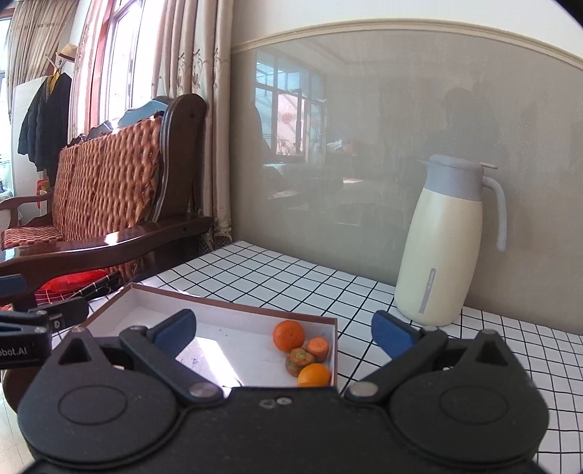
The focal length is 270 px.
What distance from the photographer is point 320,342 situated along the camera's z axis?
331mm

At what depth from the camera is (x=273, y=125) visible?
0.622m

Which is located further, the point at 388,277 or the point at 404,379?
the point at 388,277

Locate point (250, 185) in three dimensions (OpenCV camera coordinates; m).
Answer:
(-0.093, -0.170, 0.713)

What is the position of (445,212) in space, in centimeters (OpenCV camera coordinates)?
(23.6, -5.3, 35.0)

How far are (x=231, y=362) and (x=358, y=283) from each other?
316 mm

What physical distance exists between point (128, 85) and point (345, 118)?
4.412 feet

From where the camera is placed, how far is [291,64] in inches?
21.48

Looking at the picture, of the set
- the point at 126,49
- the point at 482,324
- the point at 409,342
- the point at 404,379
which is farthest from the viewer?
the point at 126,49

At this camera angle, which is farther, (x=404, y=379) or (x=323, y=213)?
(x=323, y=213)

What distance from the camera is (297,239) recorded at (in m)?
0.672

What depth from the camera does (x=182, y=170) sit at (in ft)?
2.146

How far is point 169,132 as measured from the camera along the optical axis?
0.587 m

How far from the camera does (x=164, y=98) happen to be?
68.4 cm

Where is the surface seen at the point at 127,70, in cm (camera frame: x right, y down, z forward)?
(-89.9, -101.5, 110.9)

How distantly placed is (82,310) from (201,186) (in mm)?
624

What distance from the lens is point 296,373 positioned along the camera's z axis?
30.4 centimetres

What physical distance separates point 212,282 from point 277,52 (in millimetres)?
572

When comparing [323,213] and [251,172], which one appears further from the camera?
[251,172]

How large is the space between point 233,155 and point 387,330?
2.288 feet

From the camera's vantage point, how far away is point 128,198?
2.221ft

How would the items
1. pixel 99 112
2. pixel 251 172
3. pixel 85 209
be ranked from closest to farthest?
pixel 251 172 → pixel 85 209 → pixel 99 112

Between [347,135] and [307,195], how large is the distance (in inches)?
6.76
